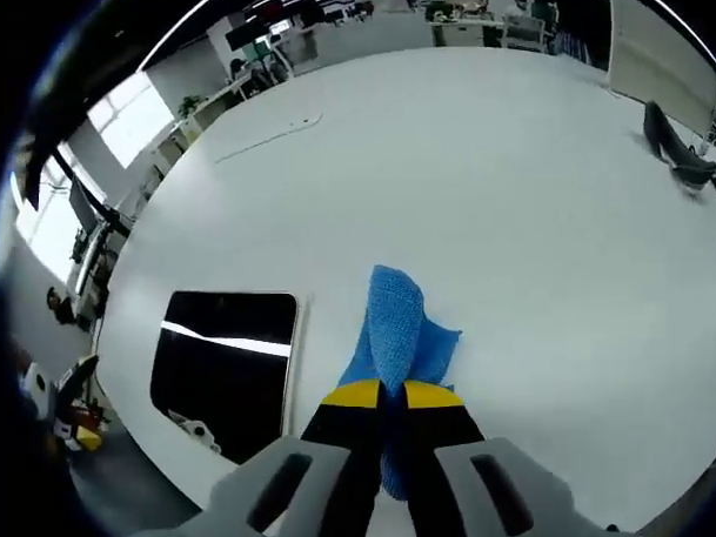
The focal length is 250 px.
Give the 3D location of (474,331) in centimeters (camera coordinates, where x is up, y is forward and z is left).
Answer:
(-4.4, 15.1, -7.9)

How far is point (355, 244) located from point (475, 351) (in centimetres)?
13.3

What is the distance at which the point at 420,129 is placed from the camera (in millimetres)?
291

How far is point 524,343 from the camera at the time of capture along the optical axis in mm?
134

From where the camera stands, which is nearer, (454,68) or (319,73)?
(454,68)

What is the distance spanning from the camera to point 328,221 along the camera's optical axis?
24.5 centimetres

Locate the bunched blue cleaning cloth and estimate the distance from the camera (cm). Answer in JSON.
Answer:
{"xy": [400, 336], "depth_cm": 11.1}

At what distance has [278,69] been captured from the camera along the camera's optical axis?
2.667 m

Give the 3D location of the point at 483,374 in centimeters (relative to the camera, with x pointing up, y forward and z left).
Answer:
(-6.9, 13.5, -8.1)

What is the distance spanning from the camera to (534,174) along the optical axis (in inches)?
7.88

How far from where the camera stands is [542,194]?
0.186 meters

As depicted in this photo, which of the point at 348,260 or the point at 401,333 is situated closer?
the point at 401,333

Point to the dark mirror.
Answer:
(225,369)

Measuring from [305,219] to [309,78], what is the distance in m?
0.792

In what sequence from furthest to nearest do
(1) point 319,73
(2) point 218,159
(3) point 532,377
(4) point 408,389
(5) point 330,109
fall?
(1) point 319,73 > (2) point 218,159 > (5) point 330,109 > (3) point 532,377 > (4) point 408,389

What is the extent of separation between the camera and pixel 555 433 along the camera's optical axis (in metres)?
0.095

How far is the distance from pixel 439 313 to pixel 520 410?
92 millimetres

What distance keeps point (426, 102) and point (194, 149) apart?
84.2 centimetres

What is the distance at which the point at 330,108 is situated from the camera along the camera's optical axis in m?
0.423
